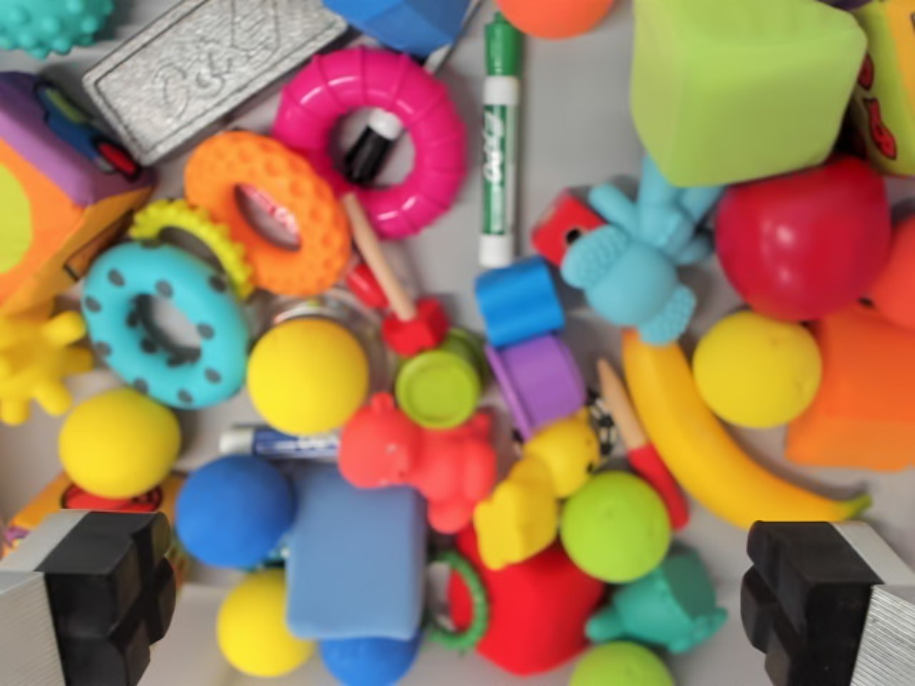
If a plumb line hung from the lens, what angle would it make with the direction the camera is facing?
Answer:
around 19 degrees
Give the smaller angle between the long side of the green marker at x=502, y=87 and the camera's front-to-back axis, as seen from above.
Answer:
around 4 degrees
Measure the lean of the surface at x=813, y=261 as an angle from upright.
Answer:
around 84 degrees
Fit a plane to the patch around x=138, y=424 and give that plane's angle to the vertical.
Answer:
around 32 degrees
